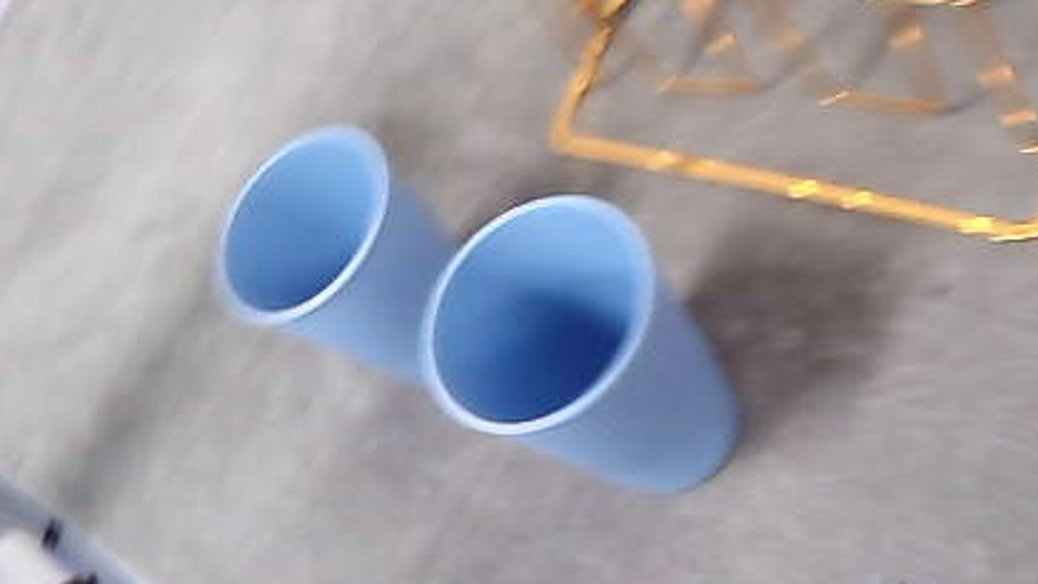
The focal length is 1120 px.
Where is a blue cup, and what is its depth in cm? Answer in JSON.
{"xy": [288, 270], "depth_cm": 47.7}
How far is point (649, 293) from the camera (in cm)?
33.8
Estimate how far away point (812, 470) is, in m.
0.401
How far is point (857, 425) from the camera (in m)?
0.399
